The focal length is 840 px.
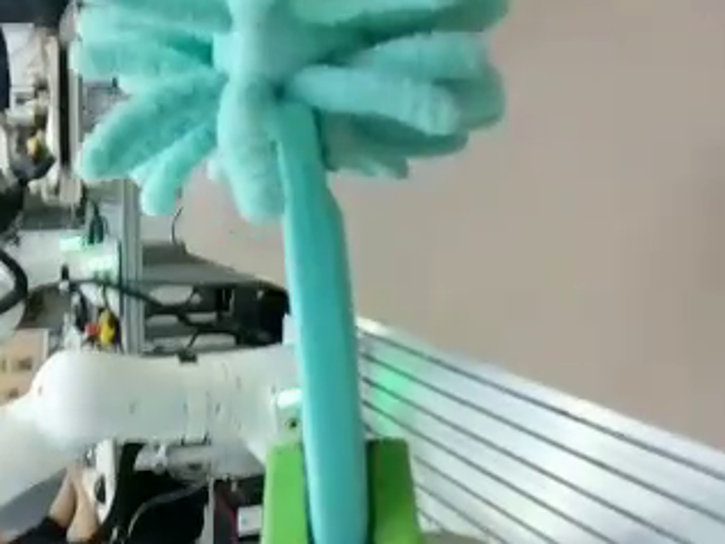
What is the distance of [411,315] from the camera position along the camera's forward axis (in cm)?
62.6

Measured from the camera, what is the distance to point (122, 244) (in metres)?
2.221

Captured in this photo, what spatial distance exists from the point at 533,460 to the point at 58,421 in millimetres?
513

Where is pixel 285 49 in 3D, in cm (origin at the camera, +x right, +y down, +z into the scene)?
(-1.1, -3.4, 12.6)

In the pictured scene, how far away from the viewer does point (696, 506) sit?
535 millimetres

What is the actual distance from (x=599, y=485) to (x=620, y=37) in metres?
0.371

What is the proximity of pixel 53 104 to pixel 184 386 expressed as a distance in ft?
5.474

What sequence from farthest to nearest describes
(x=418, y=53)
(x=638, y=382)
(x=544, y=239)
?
1. (x=544, y=239)
2. (x=638, y=382)
3. (x=418, y=53)

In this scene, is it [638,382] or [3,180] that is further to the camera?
[3,180]

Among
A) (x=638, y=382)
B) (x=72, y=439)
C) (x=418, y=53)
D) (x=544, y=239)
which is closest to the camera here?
(x=418, y=53)

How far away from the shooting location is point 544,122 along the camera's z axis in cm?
47.1

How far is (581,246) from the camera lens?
17.83 inches

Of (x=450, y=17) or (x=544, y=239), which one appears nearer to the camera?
(x=450, y=17)

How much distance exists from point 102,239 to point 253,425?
1.440 meters

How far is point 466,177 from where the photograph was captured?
0.548 meters

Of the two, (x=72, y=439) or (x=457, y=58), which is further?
(x=72, y=439)

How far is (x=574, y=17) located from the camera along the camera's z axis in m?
0.440

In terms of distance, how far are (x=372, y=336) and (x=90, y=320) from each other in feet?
5.222

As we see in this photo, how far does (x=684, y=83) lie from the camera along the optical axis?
37.4cm

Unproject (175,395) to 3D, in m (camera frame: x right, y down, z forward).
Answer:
(-0.214, 0.146, 0.946)

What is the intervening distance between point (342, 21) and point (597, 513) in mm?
597

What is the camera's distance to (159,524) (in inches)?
93.73

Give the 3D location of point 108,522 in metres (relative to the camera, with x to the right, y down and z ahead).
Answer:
(-0.723, 0.742, 2.293)
